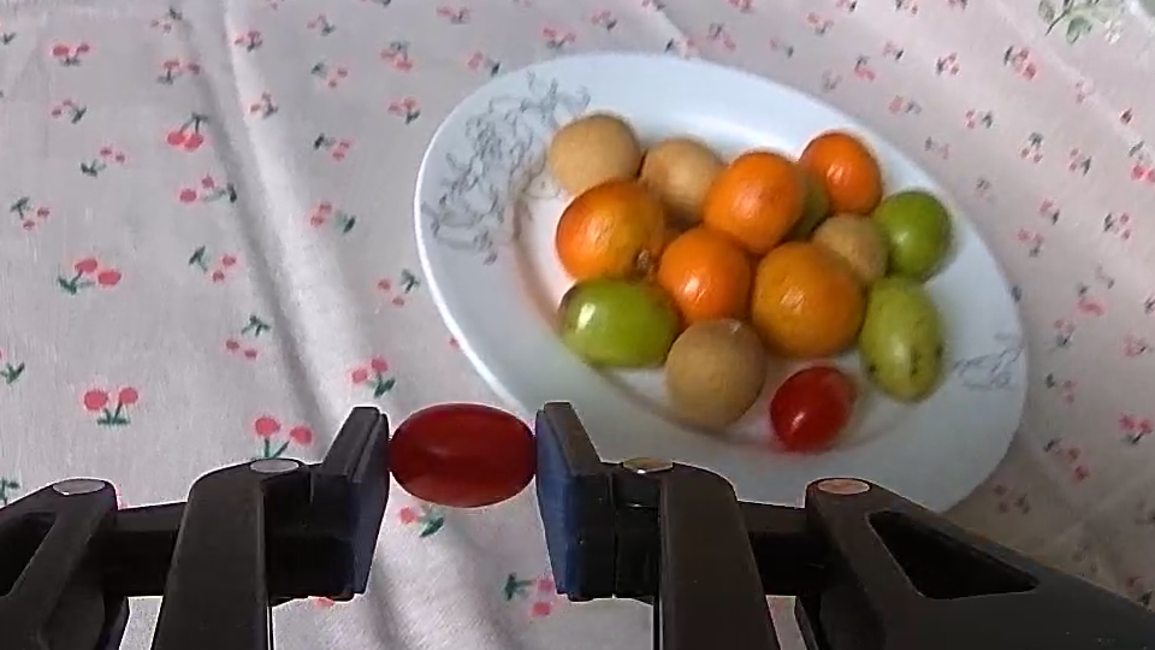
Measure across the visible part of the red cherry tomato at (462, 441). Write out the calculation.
True size ~ 1.7 cm
Edge pixels: (462, 403), (462, 508)
Size in pixels = 508 - 403 = 105 px
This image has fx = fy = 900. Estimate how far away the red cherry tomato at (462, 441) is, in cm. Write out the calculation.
Depth = focal length * true size / size in pixels = 900 * 1.7 / 105 = 14.6 cm
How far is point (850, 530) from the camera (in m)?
0.083
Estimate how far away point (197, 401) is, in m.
0.215
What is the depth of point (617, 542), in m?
0.100
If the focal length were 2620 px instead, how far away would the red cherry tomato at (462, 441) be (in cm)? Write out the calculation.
Depth = focal length * true size / size in pixels = 2620 * 1.7 / 105 = 42.4 cm
